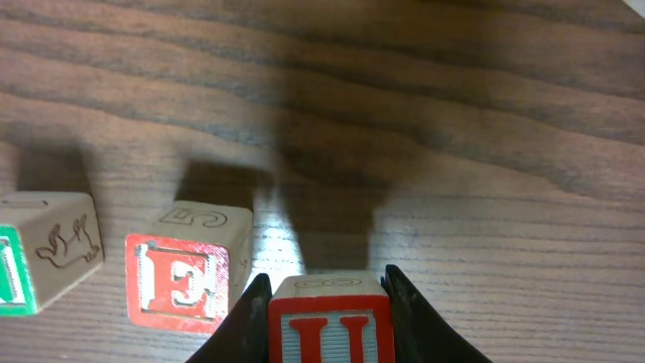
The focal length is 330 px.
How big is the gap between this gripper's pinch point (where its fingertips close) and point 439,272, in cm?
5.3

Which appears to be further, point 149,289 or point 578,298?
point 578,298

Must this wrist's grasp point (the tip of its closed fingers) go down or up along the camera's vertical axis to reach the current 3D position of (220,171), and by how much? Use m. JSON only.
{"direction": "up", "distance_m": 0.038}

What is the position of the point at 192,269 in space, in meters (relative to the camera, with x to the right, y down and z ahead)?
(-0.036, 0.025, 0.092)

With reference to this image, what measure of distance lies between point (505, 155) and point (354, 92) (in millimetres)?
56

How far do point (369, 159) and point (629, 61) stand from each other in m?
0.09

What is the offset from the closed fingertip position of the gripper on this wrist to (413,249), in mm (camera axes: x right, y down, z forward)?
(35, -9, 26)

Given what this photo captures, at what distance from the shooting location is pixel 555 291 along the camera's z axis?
12.3 cm

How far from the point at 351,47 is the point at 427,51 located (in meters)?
0.02

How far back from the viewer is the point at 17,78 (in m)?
0.11

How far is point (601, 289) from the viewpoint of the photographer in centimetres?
12.2

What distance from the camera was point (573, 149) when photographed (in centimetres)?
11.0

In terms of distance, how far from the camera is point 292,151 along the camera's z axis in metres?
0.11

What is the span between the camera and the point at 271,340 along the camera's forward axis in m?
0.07

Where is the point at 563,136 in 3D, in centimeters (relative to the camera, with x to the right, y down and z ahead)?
(8.2, -1.5, 10.9)

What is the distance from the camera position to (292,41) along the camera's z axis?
105 mm

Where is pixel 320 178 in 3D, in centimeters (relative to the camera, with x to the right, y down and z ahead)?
(0.1, 0.0, 11.5)

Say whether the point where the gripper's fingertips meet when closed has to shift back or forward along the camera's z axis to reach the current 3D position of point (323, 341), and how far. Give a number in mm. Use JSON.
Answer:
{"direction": "back", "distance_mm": 24}

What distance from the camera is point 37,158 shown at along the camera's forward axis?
0.12 meters

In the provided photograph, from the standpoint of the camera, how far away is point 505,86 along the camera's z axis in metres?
0.11

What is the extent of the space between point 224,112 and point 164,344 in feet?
0.33

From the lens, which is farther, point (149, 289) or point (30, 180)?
point (30, 180)

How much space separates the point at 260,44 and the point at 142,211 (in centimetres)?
7.4

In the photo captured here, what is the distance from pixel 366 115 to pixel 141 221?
9.1 centimetres
